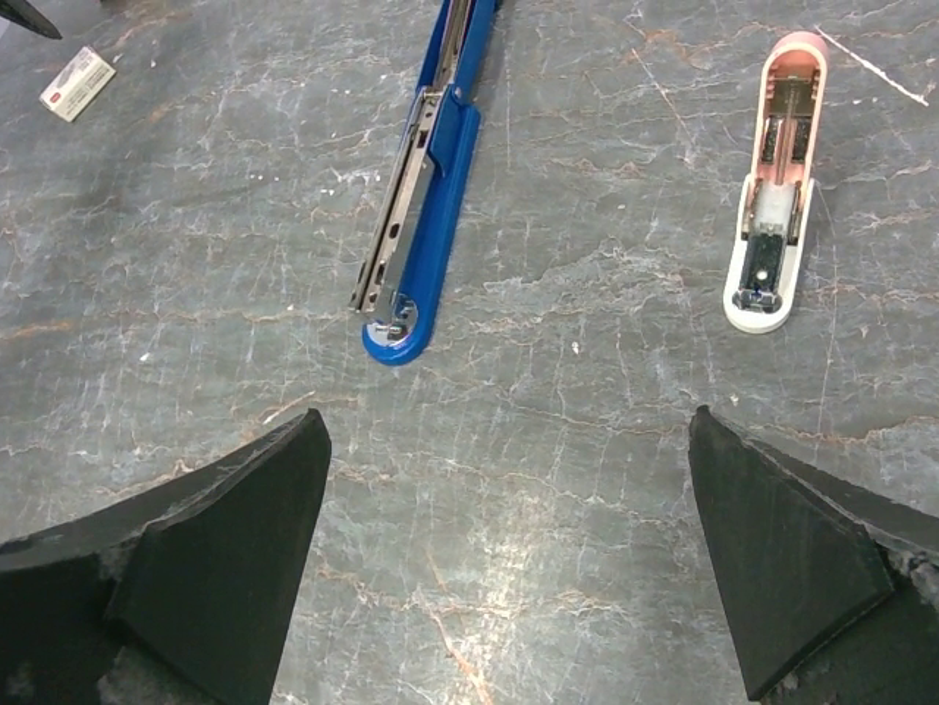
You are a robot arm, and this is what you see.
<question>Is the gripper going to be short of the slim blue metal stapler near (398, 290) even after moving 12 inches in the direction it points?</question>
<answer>no</answer>
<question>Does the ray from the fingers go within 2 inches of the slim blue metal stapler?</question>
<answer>no</answer>
